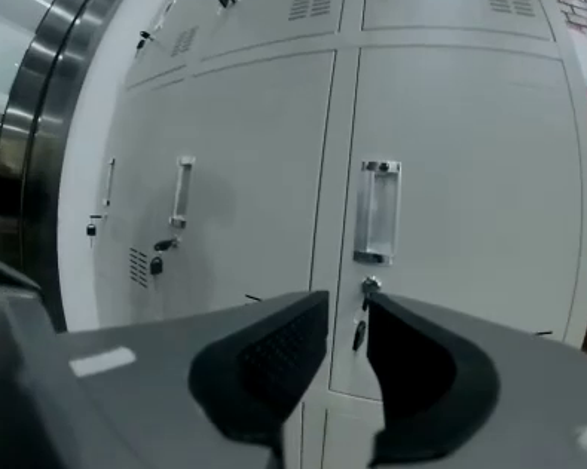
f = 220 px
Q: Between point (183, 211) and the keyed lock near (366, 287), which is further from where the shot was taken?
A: point (183, 211)
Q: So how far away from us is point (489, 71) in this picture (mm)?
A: about 137 mm
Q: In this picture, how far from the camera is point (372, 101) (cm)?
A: about 20.3 cm
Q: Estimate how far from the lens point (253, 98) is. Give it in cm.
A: about 27.3 cm
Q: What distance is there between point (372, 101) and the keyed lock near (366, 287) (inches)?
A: about 7.9 in
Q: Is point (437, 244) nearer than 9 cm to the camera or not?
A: no
